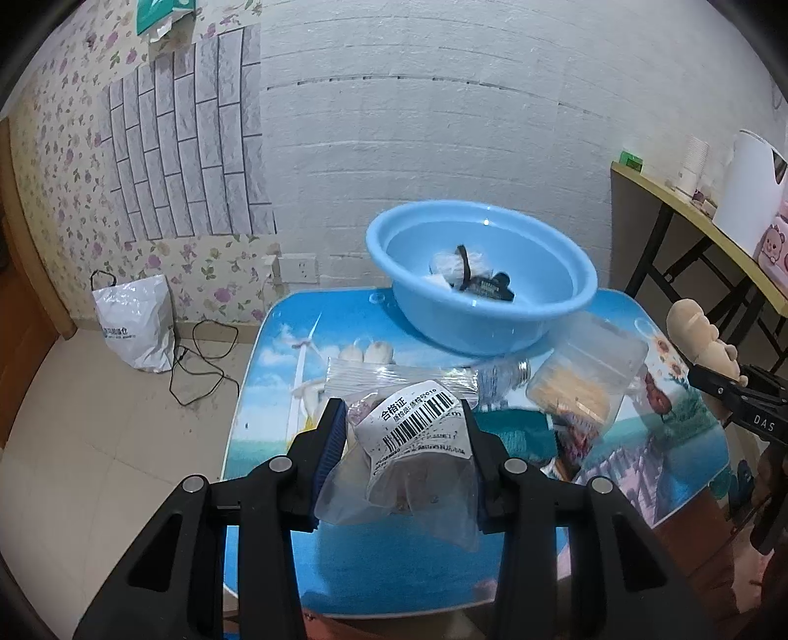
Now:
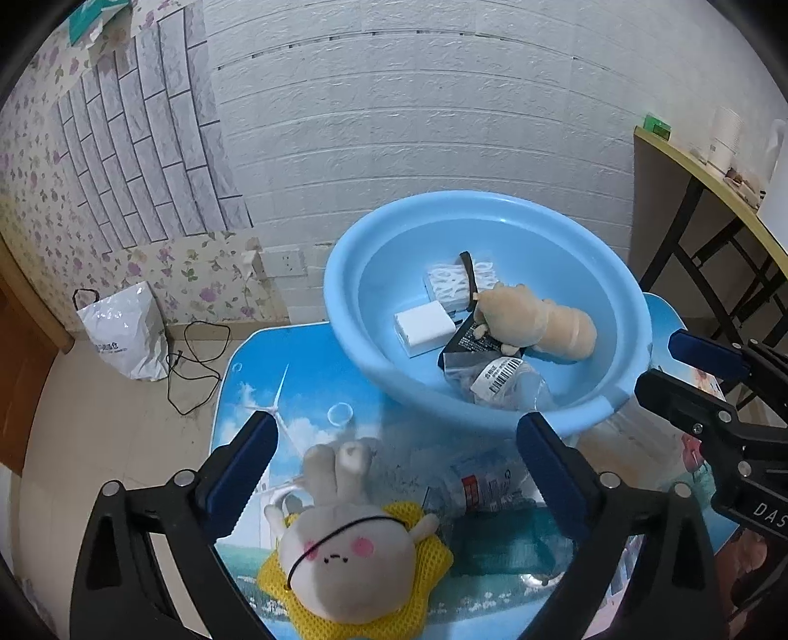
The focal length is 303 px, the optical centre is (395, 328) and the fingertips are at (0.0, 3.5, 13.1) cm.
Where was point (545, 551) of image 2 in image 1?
[534, 440]
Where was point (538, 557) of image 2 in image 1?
[527, 443]
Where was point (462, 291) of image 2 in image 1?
[458, 270]
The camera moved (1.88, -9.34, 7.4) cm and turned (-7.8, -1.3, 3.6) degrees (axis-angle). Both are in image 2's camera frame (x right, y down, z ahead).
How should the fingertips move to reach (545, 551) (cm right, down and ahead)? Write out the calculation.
Match in image 1: (534, 440)
Lens distortion: too large to triangulate
Depth ≈ 14.0 cm
Right of the camera ≈ 9.9 cm
Down from the camera ≈ 14.6 cm
From the fingertips = (right, down, depth) - fingertips = (9.9, 14.6, 14.0) - (0.0, 3.5, 13.1) = (9.9, 11.1, 0.9) cm
Is that point where the fingertips would close? no
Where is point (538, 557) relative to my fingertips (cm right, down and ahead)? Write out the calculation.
Match in image 1: (527, 443)
Lens distortion: too large to triangulate
Depth ≈ 13.9 cm
Right of the camera ≈ 9.4 cm
Down from the camera ≈ 15.0 cm
From the fingertips = (right, down, depth) - fingertips = (9.4, 15.0, 13.9) - (0.0, 3.5, 13.1) = (9.4, 11.5, 0.8) cm
Is that point where the fingertips would close? no
